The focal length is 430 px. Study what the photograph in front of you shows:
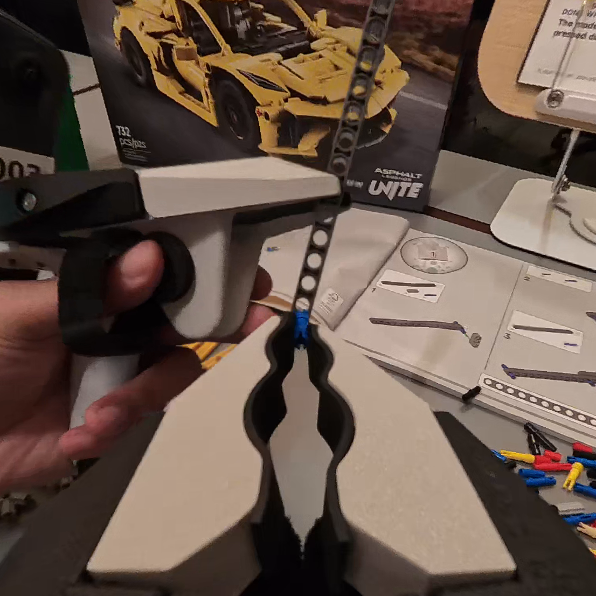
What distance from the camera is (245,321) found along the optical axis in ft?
0.60

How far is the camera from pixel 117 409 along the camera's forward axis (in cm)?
17.1

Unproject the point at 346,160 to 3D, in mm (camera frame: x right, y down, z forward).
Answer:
(16, -42, 152)

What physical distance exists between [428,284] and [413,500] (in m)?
0.35

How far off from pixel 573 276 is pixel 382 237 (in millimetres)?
182

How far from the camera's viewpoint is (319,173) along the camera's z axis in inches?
5.90

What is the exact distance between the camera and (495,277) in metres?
0.41

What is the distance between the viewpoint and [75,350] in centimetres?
14.9

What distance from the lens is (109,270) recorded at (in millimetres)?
154

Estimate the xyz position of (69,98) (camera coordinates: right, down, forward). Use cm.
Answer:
(-24.5, -20.4, 52.1)

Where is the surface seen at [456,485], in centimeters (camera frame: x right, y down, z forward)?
(2.9, 3.4, 7.2)

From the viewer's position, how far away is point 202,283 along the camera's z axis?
16.2 cm

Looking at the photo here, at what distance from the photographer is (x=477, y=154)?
7.146 feet

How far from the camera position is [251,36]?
0.47m
